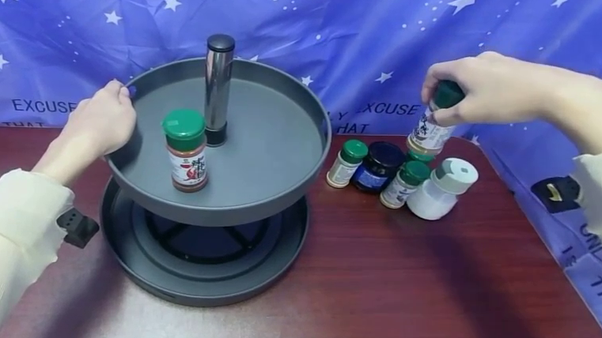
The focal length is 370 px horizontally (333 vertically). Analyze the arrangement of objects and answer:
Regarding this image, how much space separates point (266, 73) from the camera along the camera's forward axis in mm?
467

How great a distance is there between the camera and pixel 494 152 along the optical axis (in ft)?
2.51

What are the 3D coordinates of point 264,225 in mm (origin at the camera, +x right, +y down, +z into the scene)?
(-55, 94, 573)

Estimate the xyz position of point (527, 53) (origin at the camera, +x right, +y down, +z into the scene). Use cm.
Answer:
(34.4, -20.3, 66.2)

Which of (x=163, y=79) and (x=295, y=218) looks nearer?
(x=163, y=79)

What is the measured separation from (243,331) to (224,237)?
13.3 cm

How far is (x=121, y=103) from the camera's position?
14.11 inches

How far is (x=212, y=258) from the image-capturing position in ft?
1.72

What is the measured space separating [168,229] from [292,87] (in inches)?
11.37

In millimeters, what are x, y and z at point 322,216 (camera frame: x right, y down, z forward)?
(31, 83, 629)

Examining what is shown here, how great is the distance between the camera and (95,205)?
0.51 meters

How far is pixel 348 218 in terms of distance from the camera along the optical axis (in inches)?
25.00

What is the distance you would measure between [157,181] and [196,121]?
0.11m

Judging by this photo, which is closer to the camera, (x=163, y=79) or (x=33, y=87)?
(x=163, y=79)

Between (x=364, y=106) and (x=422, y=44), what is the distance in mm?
156

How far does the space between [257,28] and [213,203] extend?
0.890ft

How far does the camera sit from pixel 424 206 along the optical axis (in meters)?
0.65

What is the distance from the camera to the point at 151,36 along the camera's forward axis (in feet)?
1.48

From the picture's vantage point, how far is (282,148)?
424 mm

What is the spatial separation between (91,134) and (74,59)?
26.7cm
